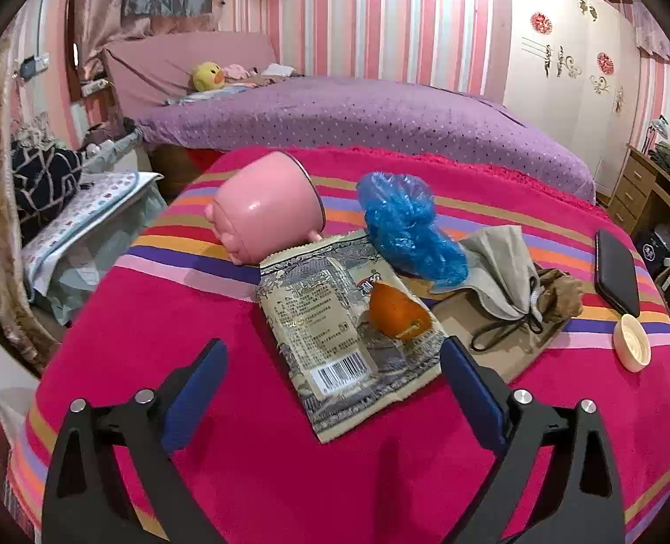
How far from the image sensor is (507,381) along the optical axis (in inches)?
5.22

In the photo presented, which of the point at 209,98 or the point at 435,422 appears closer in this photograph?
the point at 435,422

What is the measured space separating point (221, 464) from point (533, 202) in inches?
16.08

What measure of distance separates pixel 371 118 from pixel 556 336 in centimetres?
83.8

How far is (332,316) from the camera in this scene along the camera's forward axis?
0.161 meters

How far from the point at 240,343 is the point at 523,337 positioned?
19.3cm

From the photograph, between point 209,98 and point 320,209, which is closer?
point 320,209

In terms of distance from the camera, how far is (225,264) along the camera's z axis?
0.206m

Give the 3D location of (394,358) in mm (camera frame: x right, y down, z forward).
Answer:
(34, 50, 147)

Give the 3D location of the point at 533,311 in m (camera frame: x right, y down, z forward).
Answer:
(0.142, 0.029, 0.155)

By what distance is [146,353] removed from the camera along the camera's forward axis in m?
0.145

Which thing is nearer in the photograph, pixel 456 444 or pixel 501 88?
pixel 456 444

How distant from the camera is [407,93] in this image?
1237mm

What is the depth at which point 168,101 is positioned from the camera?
112.1cm

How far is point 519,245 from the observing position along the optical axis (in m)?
0.172

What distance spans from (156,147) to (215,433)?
4.469 ft

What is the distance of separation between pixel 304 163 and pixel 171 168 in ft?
3.653

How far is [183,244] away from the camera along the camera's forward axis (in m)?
0.223

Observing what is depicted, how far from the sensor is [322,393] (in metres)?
0.135

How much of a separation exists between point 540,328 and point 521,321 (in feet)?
0.056

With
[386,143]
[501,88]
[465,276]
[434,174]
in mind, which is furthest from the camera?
[501,88]

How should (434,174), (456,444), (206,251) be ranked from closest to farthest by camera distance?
(456,444) < (206,251) < (434,174)

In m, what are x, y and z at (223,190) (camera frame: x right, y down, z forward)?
(-0.079, -0.058, 0.175)
